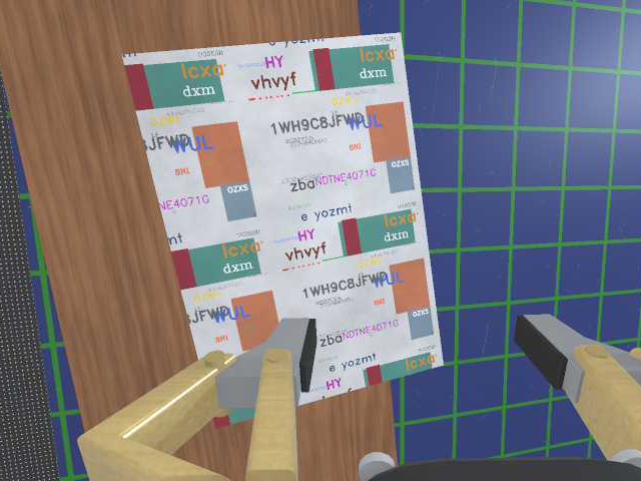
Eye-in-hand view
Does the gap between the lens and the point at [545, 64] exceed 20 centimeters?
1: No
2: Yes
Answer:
2
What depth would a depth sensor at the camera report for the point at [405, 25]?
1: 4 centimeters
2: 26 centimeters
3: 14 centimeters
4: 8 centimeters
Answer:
2
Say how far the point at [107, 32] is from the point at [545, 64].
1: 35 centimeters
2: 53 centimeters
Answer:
1
